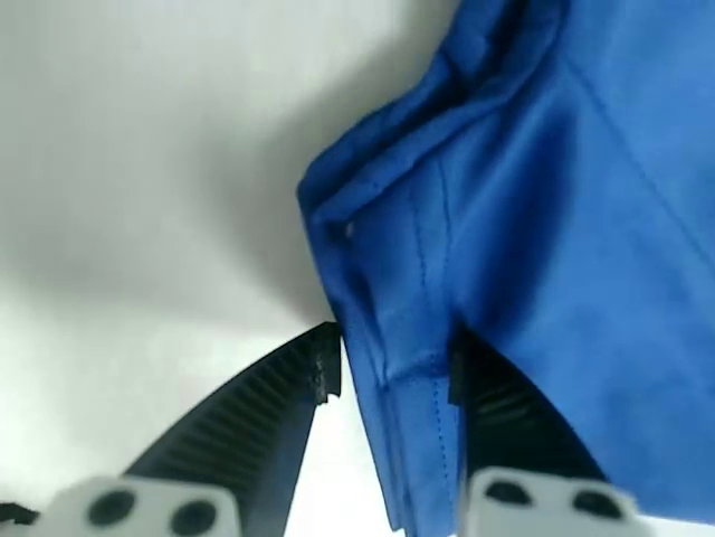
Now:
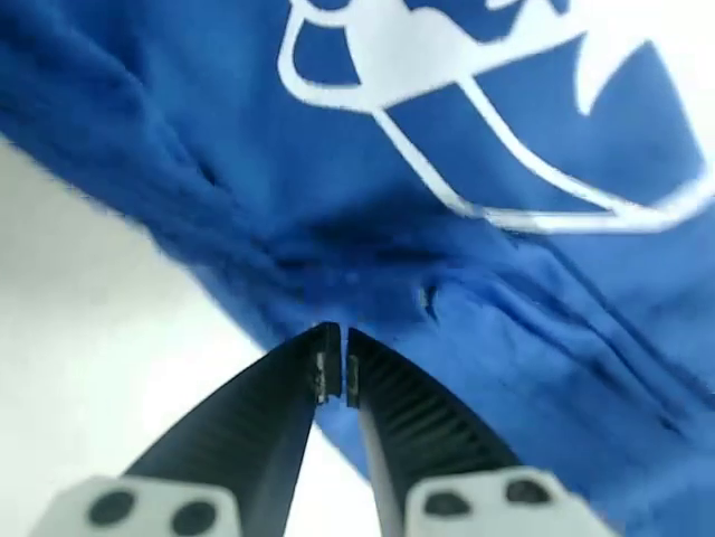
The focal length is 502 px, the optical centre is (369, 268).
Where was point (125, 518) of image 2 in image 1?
on the gripper
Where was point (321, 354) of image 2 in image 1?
on the gripper
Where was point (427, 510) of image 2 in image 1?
on the gripper
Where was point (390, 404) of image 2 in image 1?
on the gripper
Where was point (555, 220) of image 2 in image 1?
out of view
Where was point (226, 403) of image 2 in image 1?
on the gripper
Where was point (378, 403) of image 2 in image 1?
on the gripper
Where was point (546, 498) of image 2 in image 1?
on the gripper
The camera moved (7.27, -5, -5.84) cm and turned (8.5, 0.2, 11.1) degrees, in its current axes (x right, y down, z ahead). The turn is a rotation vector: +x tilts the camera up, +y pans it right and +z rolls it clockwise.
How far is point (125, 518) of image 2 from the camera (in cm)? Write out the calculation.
Match in image 1: it moves with the camera, so can't triangulate
Depth ≈ 6.8 cm
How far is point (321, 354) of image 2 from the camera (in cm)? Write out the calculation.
Match in image 1: it moves with the camera, so can't triangulate
Depth ≈ 11.9 cm
